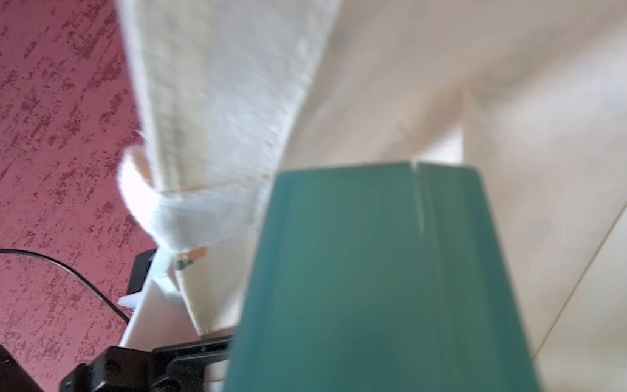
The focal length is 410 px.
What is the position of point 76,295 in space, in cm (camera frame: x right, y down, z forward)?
(-30.3, 12.3, 56.6)

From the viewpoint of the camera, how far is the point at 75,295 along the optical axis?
566 millimetres

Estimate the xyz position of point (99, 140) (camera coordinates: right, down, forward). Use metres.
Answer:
(-0.291, -0.068, 0.619)

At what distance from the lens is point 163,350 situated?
21.0 centimetres

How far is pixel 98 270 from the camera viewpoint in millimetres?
578

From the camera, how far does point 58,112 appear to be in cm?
61.7

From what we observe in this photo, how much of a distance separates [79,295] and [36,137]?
0.206 m

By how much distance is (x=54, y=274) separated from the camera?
1.861 ft

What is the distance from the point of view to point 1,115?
1.972ft

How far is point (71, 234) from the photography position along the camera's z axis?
58.3cm

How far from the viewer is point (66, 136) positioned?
2.007ft

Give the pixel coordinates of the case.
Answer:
[382, 381]
